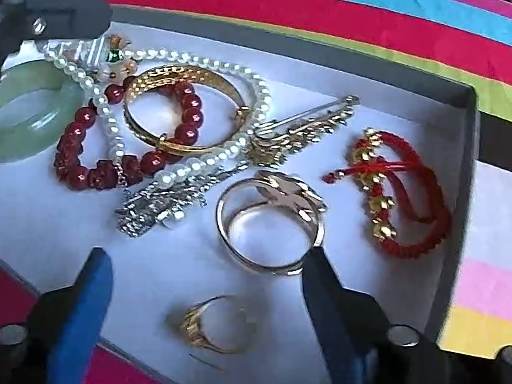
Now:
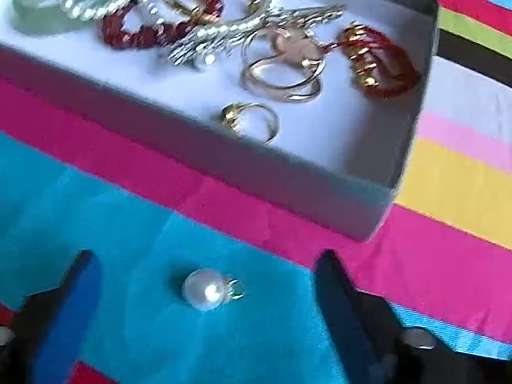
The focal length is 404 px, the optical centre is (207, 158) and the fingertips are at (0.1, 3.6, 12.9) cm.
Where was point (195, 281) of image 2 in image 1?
out of view
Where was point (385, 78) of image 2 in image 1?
[407, 222]
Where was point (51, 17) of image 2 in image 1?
[2, 141]
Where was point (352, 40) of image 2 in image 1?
[366, 159]
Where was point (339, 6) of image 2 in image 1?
[349, 100]
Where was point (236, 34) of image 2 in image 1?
[214, 169]
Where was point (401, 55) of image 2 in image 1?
[428, 180]
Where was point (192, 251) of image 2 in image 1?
out of view
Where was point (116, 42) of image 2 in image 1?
[71, 181]
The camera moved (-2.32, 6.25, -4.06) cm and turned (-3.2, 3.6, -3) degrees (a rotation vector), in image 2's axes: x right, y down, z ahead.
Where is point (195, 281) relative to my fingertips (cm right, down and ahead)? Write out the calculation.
Match in image 1: out of view, so can't triangulate
Estimated depth ≈ 12.3 cm
Right of the camera ≈ -0.4 cm
Down from the camera ≈ 3.9 cm
Offset = (right, down, depth) - fingertips = (-0.4, 3.9, 12.3) - (0.1, 3.6, 12.9) = (-0.5, 0.3, -0.6) cm
Between the fingers? yes
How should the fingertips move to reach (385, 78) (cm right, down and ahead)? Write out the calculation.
Match in image 1: (407, 222)
Lens distortion: too large to triangulate
Estimated depth ≈ 19.3 cm
Right of the camera ≈ 9.3 cm
Down from the camera ≈ -4.2 cm
Offset = (right, down, depth) - fingertips = (9.3, -4.2, 19.3) - (0.1, 3.6, 12.9) = (9.2, -7.8, 6.4) cm
Between the fingers? no
